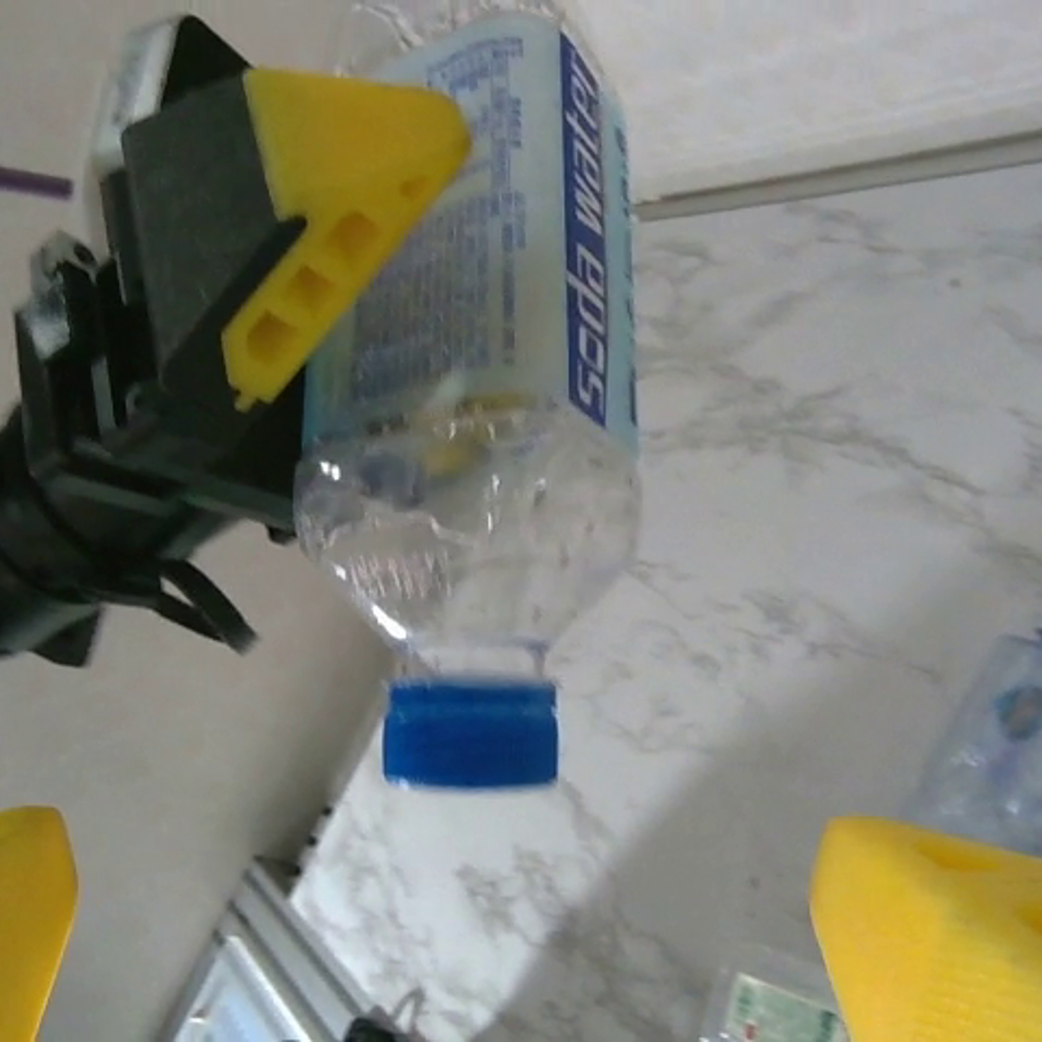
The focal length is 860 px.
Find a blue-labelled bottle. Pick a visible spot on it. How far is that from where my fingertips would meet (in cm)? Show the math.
Where the fingertips would meet: at (443, 857), depth ≈ 9.3 cm
Blue-labelled bottle: at (469, 489), depth ≈ 14.1 cm
Forward = object depth - fingertip depth = 14.1 - 9.3 = 4.8 cm
Right of the fingertips ≈ 0.5 cm
Down from the fingertips ≈ -4.2 cm
Straight-line distance = sqrt(forward^2 + right^2 + down^2) = sqrt(4.8^2 + 0.5^2 + (-4.2)^2) = 6.4 cm
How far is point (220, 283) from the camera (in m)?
0.144
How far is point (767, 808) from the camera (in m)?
0.484
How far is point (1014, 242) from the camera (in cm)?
53.5
